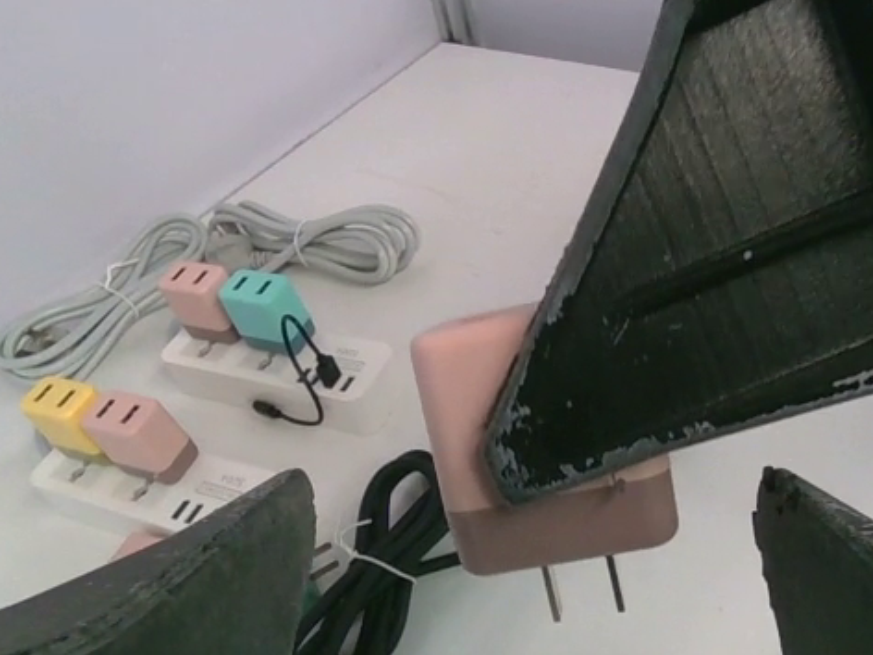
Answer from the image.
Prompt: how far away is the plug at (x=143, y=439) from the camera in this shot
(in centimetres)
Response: 40.7 cm

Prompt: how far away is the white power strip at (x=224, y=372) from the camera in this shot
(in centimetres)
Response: 49.4 cm

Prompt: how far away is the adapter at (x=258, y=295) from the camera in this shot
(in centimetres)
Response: 46.5 cm

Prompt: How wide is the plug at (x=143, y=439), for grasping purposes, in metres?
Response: 0.059 m

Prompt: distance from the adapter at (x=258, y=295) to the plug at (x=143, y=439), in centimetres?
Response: 10.7 cm

